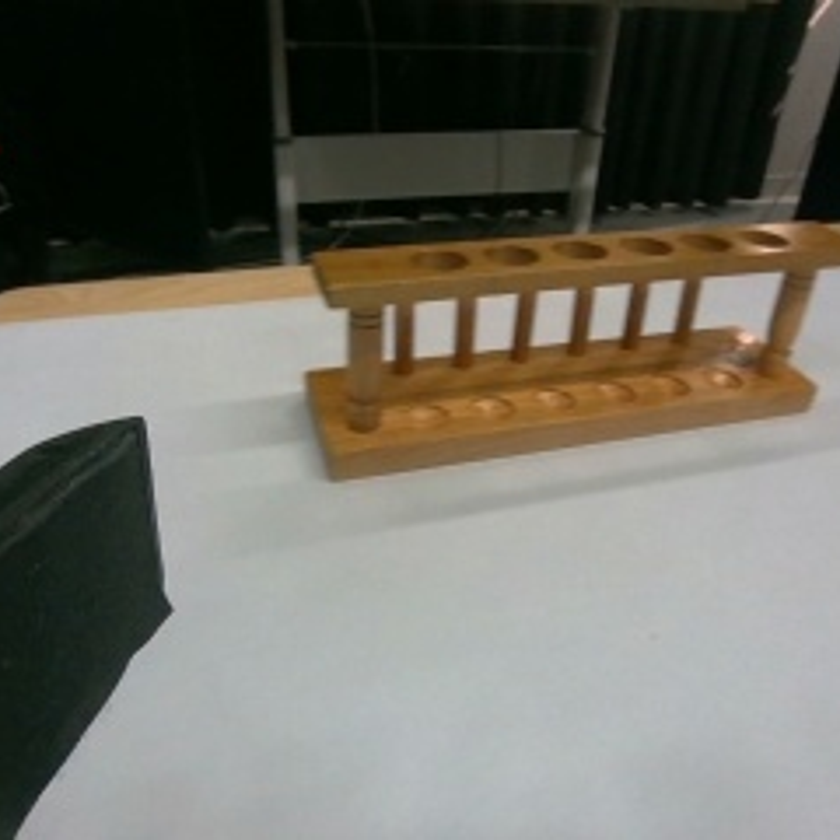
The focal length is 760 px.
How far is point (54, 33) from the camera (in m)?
1.595
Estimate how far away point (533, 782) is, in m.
0.207
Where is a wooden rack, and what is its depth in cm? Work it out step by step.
Pixel: (411, 411)
Edges: (580, 237), (594, 443)
Apparent size = √((594 − 580)² + (443 − 237)²) = 206 px
Real size ≈ 9.1 cm
Distance from the camera = focal length × real size ÷ apparent size = 760 × 9.1 ÷ 206 = 33.6 cm
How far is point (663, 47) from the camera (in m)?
2.248
